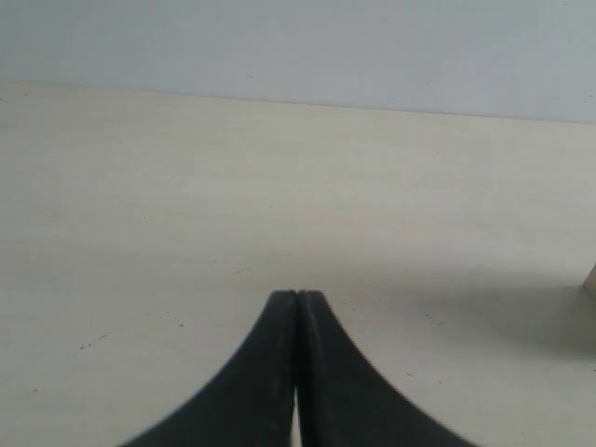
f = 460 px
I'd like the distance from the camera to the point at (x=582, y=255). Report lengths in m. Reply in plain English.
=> The point at (x=582, y=255) appears at a camera distance of 0.437 meters.
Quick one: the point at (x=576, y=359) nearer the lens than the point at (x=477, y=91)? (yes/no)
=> Yes
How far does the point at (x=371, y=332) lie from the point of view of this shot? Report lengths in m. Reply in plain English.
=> From the viewpoint of this photo, the point at (x=371, y=332) is 0.338 meters away.
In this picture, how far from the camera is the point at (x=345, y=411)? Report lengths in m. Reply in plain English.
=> The estimated depth of the point at (x=345, y=411) from the camera is 0.067 meters.
